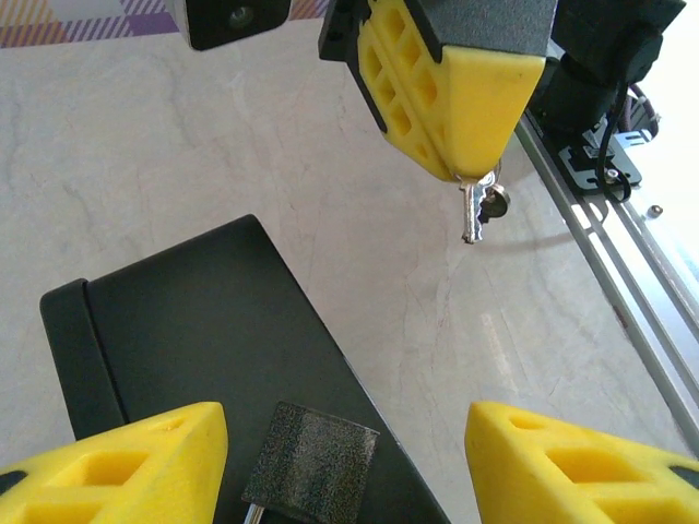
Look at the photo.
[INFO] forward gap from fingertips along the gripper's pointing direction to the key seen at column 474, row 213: 5.4 centimetres
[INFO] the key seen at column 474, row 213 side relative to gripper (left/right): right
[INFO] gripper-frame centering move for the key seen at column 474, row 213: 3.9 centimetres to the right / 2.9 centimetres up
